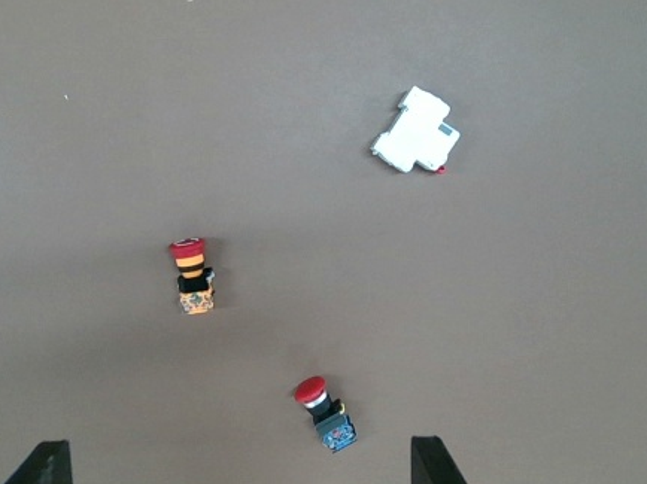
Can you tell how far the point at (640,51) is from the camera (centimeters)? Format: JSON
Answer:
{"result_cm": 61.4}
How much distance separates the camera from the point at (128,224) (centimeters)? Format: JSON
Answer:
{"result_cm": 61.8}
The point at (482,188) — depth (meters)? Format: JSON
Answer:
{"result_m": 0.629}
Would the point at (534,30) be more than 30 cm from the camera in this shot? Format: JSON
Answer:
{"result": true}
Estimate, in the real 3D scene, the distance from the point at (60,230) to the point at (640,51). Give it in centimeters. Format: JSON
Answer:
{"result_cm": 64.2}
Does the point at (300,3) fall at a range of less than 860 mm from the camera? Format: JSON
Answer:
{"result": true}
